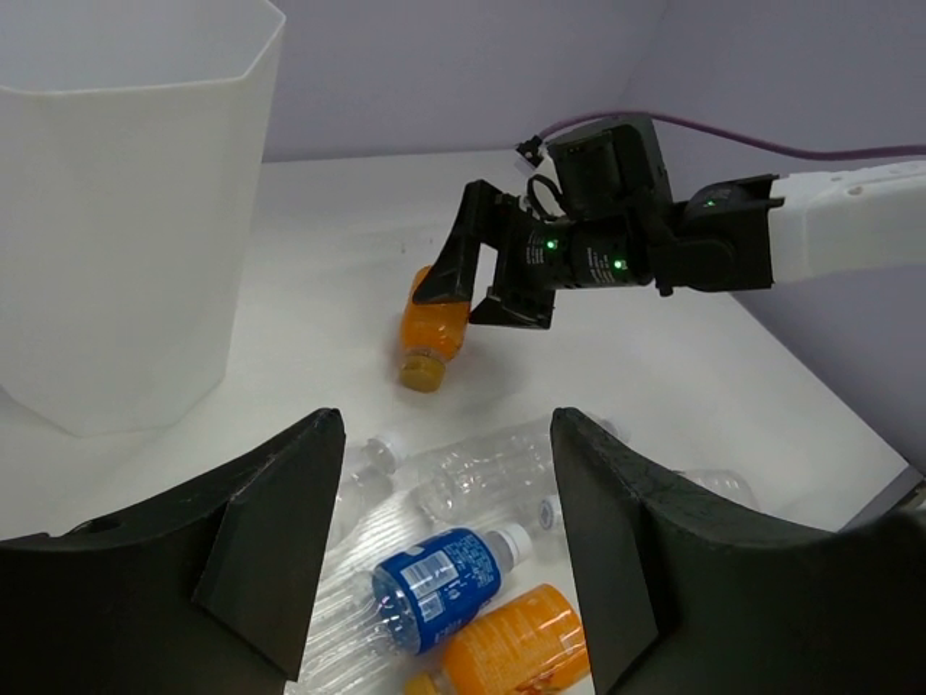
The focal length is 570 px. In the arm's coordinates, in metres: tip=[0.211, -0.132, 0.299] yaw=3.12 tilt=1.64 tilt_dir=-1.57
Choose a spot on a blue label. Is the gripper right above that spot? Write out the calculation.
Blue label: at (449, 575)
Spot straight below the gripper: (323, 687)
Offset right in the picture ~ 0.065 m
Offset up in the picture ~ 0.056 m
Picture right, in the arm's axes = (cos(yaw), sin(yaw)) = (cos(3.12), sin(3.12)) = (-1.000, 0.022)
Picture up, in the arm's axes = (-sin(yaw), cos(yaw)) = (-0.022, -1.000)
Move = offset right * picture right + offset up * picture up = 0.065 * (-1.000, 0.022) + 0.056 * (-0.022, -1.000) = (-0.066, -0.055) m
New position = tip + move = (0.211, -0.132) + (-0.066, -0.055) = (0.145, -0.187) m
Distance to move = sqrt((-0.066)**2 + (-0.055)**2) = 0.086 m
Lined up (within 0.02 m)? 0.086 >= 0.02, so no
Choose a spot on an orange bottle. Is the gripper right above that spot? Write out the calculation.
Orange bottle: at (431, 333)
Spot straight below the gripper: (323, 687)
Offset right in the picture ~ 0.045 m
Offset up in the picture ~ 0.279 m
Picture right, in the arm's axes = (cos(yaw), sin(yaw)) = (cos(3.12), sin(3.12)) = (-1.000, 0.022)
Picture up, in the arm's axes = (-sin(yaw), cos(yaw)) = (-0.022, -1.000)
Move = offset right * picture right + offset up * picture up = 0.045 * (-1.000, 0.022) + 0.279 * (-0.022, -1.000) = (-0.051, -0.278) m
New position = tip + move = (0.211, -0.132) + (-0.051, -0.278) = (0.160, -0.410) m
Distance to move = sqrt((-0.051)**2 + (-0.278)**2) = 0.283 m
Lined up (within 0.02 m)? 0.283 >= 0.02, so no
